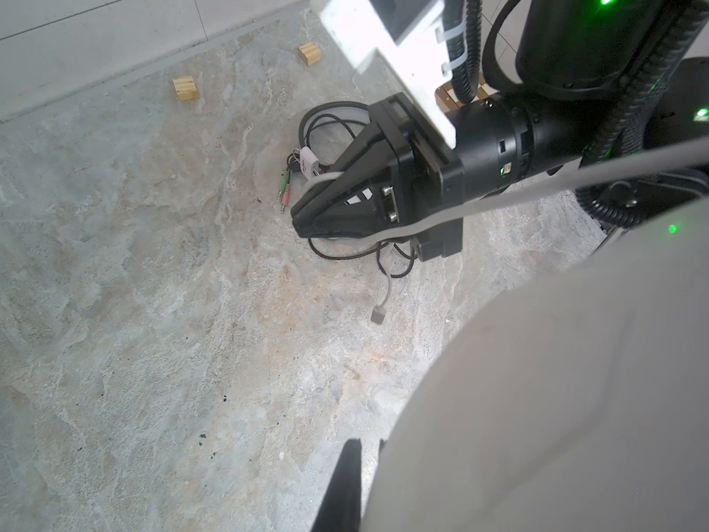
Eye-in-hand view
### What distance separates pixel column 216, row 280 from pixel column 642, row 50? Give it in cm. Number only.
46.4

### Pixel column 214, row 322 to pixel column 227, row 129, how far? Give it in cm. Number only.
29.7

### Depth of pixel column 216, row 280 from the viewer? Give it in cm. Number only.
44.0

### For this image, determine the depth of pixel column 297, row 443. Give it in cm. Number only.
39.5

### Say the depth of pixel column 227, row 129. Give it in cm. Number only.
51.4

